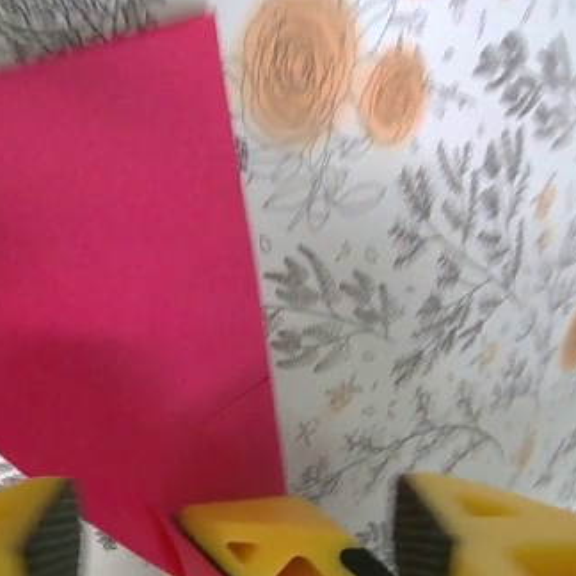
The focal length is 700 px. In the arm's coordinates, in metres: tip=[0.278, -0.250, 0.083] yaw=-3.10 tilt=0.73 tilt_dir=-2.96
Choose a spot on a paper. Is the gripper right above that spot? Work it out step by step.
Paper: at (59, 253)
Going straight down, the gripper lands at: (19, 340)
Error right in the image: about 0.011 m
Error up in the image: about 0.016 m
Image right, in the arm's axes = (cos(yaw), sin(yaw)) = (cos(-3.10), sin(-3.10)) = (-0.999, -0.042)
Image up, in the arm's axes = (-sin(yaw), cos(yaw)) = (0.042, -0.999)
Move = error right * image right + error up * image up = 0.011 * (-0.999, -0.042) + 0.016 * (0.042, -0.999) = (-0.010, -0.016) m
New position = tip + move = (0.278, -0.250) + (-0.010, -0.016) = (0.268, -0.266) m
Distance to move = sqrt((-0.010)^2 + (-0.016)^2) = 0.019 m
Lined up (within 0.02 m)? 0.019 < 0.02, so yes
